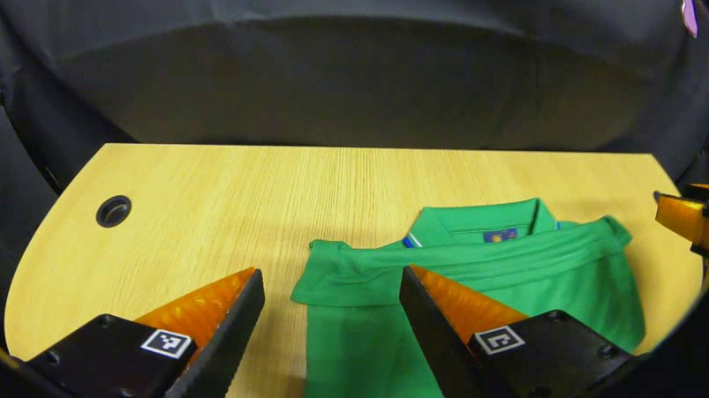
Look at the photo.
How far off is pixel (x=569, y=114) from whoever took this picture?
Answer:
29.1 cm
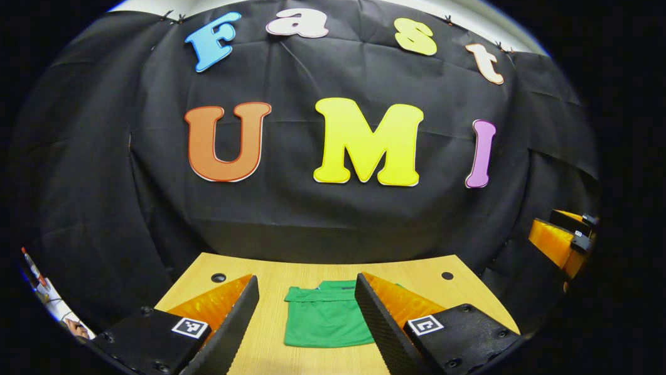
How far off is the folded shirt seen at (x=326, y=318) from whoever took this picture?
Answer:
34.2 cm
